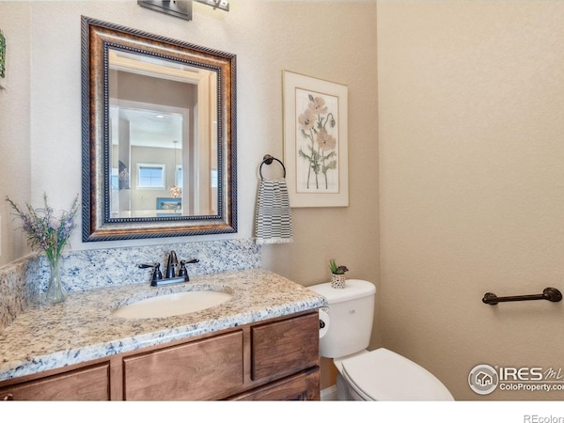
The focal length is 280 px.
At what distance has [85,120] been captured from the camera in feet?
3.42

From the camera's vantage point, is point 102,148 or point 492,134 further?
point 492,134

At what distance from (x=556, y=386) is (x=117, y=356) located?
157 cm

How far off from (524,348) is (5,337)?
5.84ft

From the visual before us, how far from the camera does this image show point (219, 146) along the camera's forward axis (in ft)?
4.23

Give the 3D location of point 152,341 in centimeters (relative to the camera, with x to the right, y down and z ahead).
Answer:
(-32, 32, 69)

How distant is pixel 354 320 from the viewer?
1.41 m

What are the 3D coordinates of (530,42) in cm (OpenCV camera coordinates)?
(102, -69, 115)

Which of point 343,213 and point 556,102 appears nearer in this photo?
point 556,102

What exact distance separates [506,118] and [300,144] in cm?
93

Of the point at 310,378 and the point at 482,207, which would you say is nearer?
the point at 310,378

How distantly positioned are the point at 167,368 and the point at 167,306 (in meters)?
0.35

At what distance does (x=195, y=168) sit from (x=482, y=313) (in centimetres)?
149

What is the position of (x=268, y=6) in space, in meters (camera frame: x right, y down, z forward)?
(-0.07, -1.03, 1.42)

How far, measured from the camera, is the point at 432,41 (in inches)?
59.6

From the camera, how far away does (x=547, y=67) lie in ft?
3.63

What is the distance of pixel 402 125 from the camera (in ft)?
5.47

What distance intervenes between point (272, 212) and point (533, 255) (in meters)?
1.11

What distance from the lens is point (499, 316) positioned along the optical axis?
50.0 inches

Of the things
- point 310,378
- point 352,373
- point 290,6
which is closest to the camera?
point 310,378

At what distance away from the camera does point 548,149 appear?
111 centimetres

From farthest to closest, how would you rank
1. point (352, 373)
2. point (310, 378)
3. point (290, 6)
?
point (290, 6)
point (352, 373)
point (310, 378)

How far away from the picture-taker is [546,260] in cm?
112
